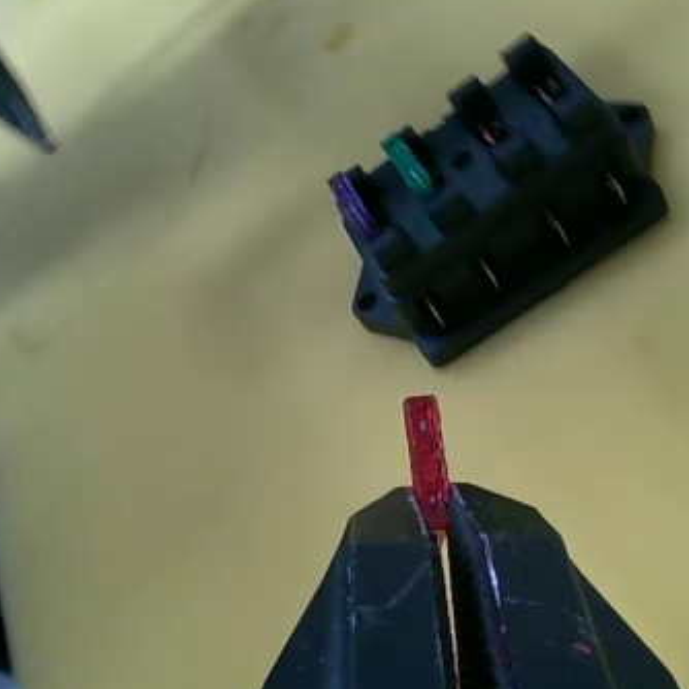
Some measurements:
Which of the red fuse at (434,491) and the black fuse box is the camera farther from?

the black fuse box

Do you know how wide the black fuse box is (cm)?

4.6 centimetres

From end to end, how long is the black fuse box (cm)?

8.0 centimetres

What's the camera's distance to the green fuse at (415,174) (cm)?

18.2 centimetres

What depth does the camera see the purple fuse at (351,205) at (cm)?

19.0 centimetres

